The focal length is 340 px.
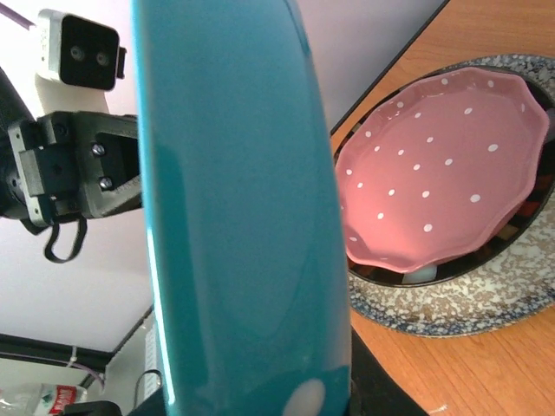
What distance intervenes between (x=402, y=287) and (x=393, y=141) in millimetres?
152

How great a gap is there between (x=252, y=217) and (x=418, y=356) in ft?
0.887

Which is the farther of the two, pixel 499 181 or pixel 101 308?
pixel 101 308

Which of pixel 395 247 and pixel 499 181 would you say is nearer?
pixel 499 181

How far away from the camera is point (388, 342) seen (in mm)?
298

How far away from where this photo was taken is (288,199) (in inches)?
2.68

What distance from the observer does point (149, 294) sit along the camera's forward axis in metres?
0.680

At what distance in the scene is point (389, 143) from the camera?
349 millimetres

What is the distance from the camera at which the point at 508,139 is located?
0.831 ft

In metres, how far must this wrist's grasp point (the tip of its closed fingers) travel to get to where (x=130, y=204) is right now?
0.150

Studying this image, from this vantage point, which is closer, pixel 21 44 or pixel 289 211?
pixel 289 211

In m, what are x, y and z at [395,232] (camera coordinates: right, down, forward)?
(0.103, 0.023, 0.295)

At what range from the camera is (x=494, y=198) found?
24.2cm

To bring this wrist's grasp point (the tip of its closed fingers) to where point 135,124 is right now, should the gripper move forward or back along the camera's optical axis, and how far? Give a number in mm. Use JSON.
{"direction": "forward", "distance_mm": 107}

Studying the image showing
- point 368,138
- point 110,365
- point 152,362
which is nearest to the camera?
point 368,138

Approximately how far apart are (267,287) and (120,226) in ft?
1.899

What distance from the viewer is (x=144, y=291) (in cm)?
67.2

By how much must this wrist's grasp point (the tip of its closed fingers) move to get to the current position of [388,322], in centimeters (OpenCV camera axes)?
(9.2, 6.5, 18.8)

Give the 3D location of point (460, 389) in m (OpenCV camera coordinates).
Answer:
(0.132, 0.133, 0.243)

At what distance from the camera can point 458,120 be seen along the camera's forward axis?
29.6 cm

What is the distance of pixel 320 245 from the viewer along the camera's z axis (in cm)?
7.0

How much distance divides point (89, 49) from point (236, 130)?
20.7 centimetres

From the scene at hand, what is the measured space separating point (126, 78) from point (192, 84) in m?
0.457

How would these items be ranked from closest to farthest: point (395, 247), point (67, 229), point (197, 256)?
point (197, 256) < point (395, 247) < point (67, 229)

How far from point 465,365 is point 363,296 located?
96mm

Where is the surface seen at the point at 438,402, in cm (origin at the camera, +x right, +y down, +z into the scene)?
(12.0, 14.6, 25.0)

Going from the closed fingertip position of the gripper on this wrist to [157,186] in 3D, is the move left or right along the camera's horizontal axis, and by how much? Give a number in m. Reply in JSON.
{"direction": "left", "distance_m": 0.021}
